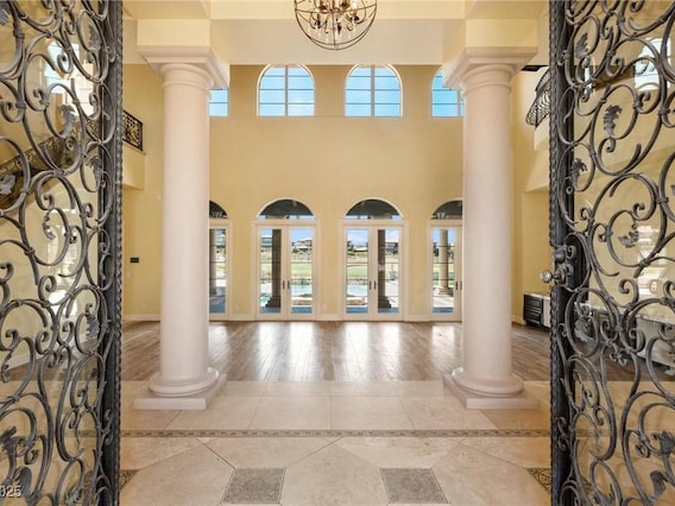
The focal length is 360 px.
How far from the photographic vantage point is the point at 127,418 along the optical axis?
2909 mm

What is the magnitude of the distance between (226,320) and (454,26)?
697 cm

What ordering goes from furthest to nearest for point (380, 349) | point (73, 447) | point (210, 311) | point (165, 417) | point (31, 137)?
point (210, 311) > point (380, 349) > point (165, 417) > point (73, 447) > point (31, 137)

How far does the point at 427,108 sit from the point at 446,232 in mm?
2884

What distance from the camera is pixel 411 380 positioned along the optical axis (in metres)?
3.97

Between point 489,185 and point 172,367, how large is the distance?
3260 mm

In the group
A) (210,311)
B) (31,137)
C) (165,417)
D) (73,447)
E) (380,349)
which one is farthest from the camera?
(210,311)

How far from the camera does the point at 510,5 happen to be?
300 cm

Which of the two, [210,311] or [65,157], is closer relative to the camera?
[65,157]

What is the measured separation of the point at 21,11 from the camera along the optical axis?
1.10 m

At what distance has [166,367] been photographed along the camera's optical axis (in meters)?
3.19

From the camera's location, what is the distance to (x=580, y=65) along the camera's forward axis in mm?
1469

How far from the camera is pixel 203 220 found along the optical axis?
3.33 m

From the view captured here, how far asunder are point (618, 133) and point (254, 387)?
3.53 m

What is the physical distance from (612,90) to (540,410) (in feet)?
8.90

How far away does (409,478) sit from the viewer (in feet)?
7.05

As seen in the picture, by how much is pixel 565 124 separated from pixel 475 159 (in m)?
1.73

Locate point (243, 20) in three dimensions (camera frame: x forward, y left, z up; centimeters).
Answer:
(314, 83, 205)

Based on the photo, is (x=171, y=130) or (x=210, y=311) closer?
(x=171, y=130)

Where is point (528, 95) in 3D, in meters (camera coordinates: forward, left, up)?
(7.43, -3.96, 3.27)

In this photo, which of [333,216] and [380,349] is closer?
[380,349]

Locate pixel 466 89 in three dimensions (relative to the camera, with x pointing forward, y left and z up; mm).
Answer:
(3373, -1215, 1541)

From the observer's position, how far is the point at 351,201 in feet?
26.8
